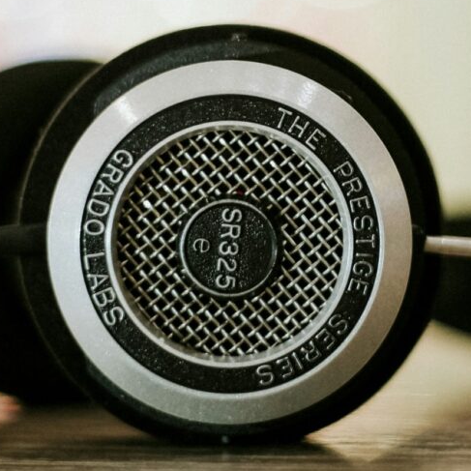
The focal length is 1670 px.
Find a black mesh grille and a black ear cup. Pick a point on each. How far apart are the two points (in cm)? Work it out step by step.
Black mesh grille: pixel (214, 181), depth ≈ 27.9 cm
Black ear cup: pixel (185, 204), depth ≈ 27.9 cm
Difference in the image plane ≈ 0.6 cm
Depth difference = 27.9 − 27.9 = 0.0 cm
Straight-line distance = √(difference in the image plane² + depth difference²) = √(0.6² + 0.0²) = 0.6 cm
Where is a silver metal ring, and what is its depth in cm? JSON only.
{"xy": [175, 95], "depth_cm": 27.8}
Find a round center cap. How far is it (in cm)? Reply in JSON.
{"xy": [228, 247], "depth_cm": 27.7}
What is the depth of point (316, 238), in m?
0.280
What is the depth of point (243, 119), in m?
0.279
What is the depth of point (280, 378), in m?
0.277
